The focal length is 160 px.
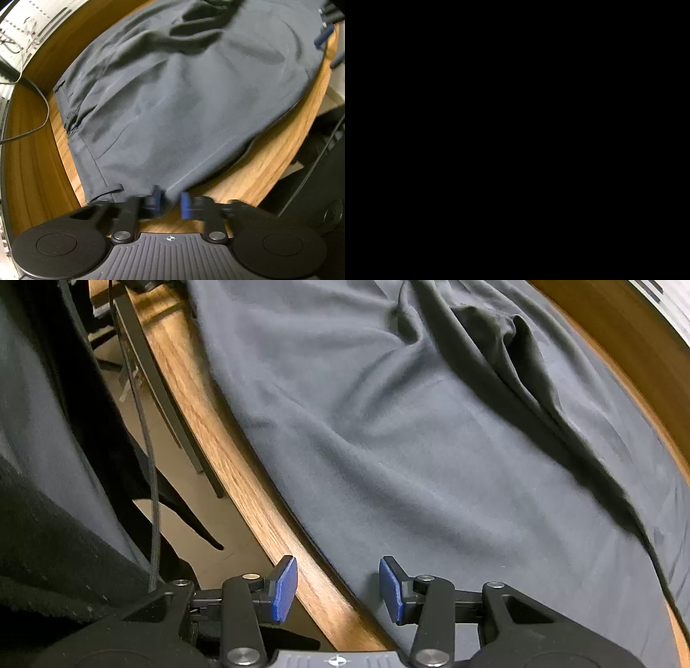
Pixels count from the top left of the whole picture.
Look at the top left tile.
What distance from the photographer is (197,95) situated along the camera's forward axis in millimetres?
179

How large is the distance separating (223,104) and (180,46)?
113mm

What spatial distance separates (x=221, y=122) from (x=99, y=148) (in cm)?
15.9

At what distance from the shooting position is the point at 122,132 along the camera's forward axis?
0.195 meters

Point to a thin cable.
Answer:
(48,112)

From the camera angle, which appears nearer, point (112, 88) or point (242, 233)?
point (242, 233)

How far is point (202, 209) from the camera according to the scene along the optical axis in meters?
0.084

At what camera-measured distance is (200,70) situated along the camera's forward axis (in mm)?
189

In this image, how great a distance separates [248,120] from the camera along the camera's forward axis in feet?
0.494

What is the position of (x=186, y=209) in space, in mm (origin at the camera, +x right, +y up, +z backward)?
(8, -40, -94)

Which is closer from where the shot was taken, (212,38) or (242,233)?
(242,233)

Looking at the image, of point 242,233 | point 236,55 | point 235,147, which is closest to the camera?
point 242,233

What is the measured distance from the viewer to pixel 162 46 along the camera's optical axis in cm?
20.6

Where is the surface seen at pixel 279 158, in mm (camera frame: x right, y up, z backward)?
(107, -14, -138)

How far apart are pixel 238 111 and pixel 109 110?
170mm

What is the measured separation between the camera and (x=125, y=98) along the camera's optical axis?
0.211 meters

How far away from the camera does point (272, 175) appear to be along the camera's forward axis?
136 mm

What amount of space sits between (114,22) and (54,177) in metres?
0.496

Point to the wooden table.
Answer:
(280, 155)
